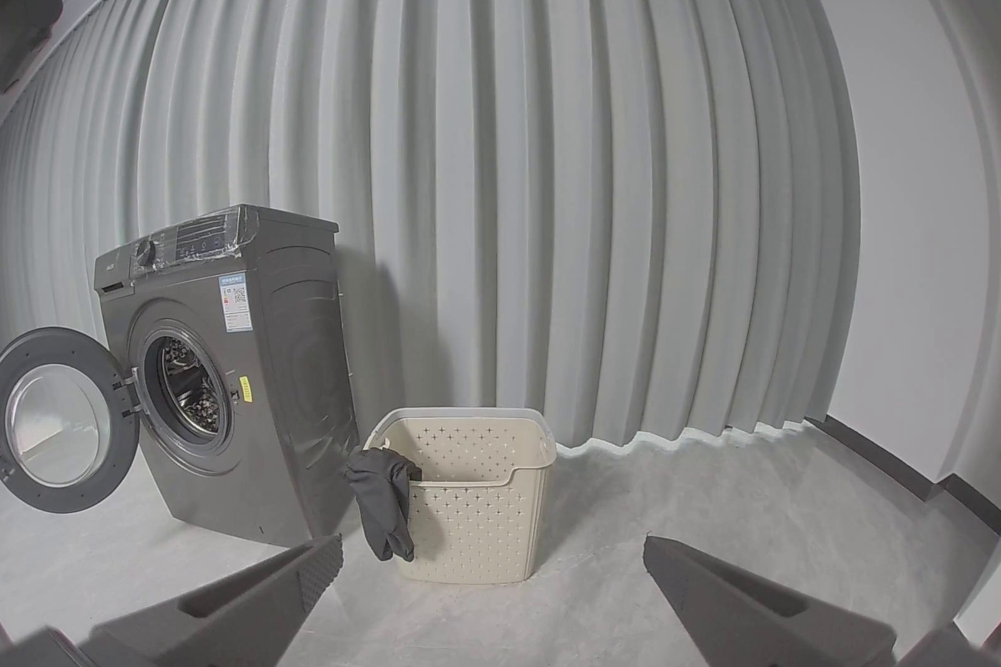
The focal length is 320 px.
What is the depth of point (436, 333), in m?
1.15
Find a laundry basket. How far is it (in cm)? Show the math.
Location: (483, 459)
Opposite edges: (458, 582), (460, 408)
Size in the image = √((460 − 458)² + (582 − 408)²) = 174 px
Actual size ≈ 42.1 cm
Distance = focal length × actual size / size in the image = 320 × 42.1 / 174 = 77.4 cm
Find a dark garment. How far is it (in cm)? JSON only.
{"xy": [379, 475], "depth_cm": 53.7}
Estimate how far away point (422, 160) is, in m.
0.93
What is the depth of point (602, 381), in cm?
118.0
